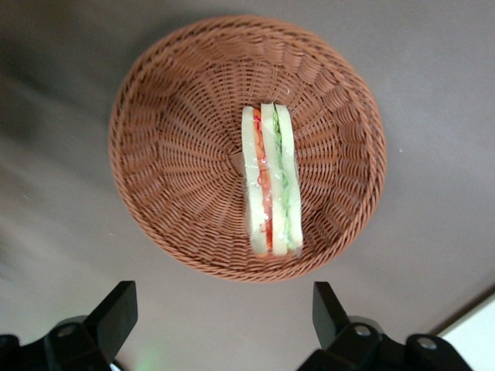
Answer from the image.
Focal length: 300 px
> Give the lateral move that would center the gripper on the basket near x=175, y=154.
left 7.5 centimetres
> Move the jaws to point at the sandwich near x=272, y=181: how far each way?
right 3.4 centimetres and up 4.1 centimetres
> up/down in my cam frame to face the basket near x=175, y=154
up
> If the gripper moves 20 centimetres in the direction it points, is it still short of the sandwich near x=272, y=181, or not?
no
